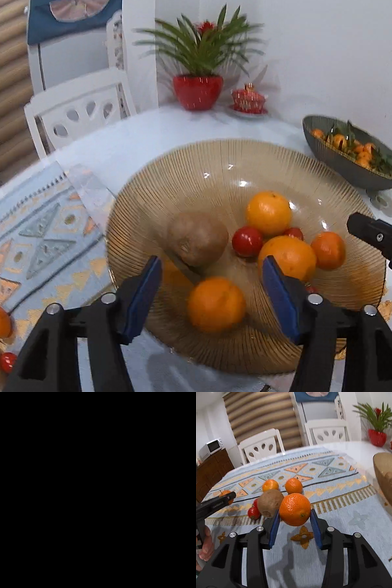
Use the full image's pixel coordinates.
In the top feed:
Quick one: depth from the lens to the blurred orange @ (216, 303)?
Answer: 135 millimeters
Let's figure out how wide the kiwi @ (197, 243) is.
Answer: 59 millimeters
